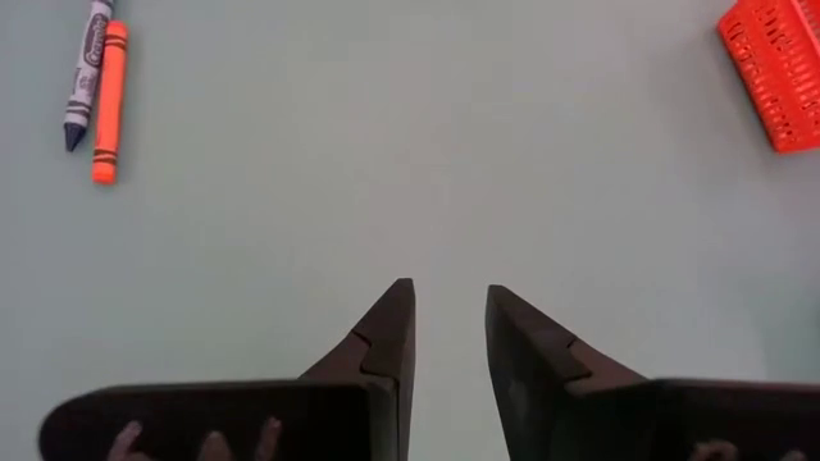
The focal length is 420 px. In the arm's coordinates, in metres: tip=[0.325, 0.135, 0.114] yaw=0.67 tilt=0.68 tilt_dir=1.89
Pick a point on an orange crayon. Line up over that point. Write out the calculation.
Orange crayon: pixel (115, 51)
Going straight down, the gripper lands at: (379, 326)
Gap right in the picture: about -0.137 m
Gap up in the picture: about 0.129 m
Picture right, in the arm's axes = (cos(yaw), sin(yaw)) = (cos(0.67), sin(0.67)) = (0.784, 0.621)
Picture up, in the arm's axes = (-sin(yaw), cos(yaw)) = (-0.621, 0.784)
Move = gap right * picture right + gap up * picture up = -0.137 * (0.784, 0.621) + 0.129 * (-0.621, 0.784) = (-0.188, 0.016) m
New position = tip + move = (0.325, 0.135) + (-0.188, 0.016) = (0.137, 0.151) m
Length of the move = sqrt((-0.188)^2 + 0.016^2) = 0.189 m
Lined up to begin with (within 0.02 m)? 0.189 >= 0.02, so no
